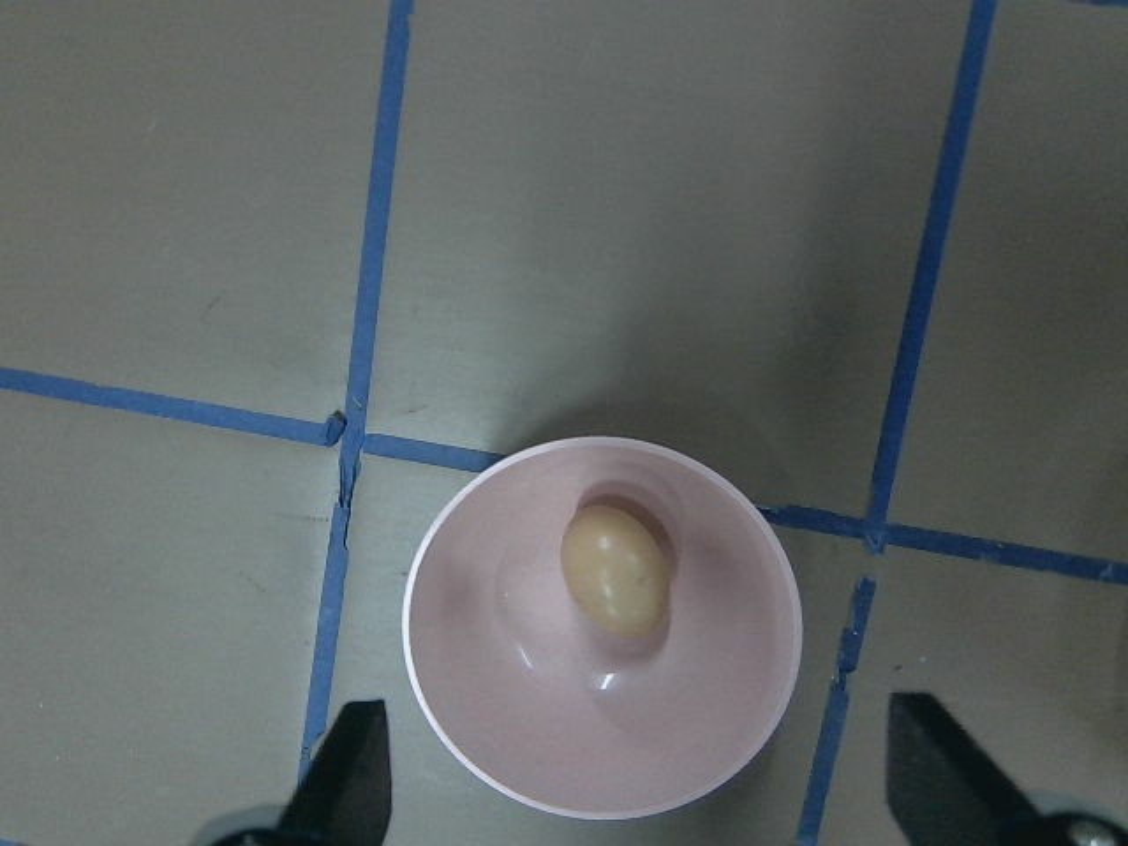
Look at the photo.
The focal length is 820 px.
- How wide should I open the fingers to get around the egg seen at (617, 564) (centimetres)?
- About 4.3 cm, judging by the image.
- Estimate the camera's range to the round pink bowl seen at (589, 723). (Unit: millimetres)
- Maybe 361 mm.
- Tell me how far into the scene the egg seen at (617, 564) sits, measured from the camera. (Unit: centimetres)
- Close to 34.4 cm.
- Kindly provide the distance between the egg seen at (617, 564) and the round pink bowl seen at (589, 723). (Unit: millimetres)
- Close to 76 mm.
